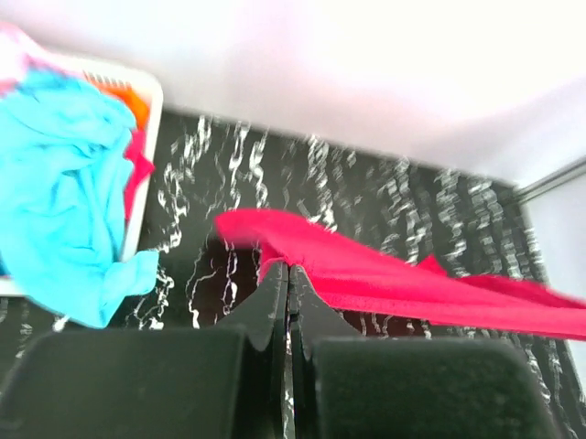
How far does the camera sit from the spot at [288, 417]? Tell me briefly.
Estimated at 10.7 cm.
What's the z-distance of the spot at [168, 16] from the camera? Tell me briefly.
Looks like 49.8 cm.
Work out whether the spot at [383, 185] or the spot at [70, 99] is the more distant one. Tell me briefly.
That's the spot at [383, 185].
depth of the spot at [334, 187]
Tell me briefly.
The depth is 73.6 cm.
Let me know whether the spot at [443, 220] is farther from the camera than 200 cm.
no
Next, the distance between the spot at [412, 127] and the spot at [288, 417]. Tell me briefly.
approx 72.2 cm
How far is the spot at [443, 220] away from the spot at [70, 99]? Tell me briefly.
Roughly 73.5 cm.
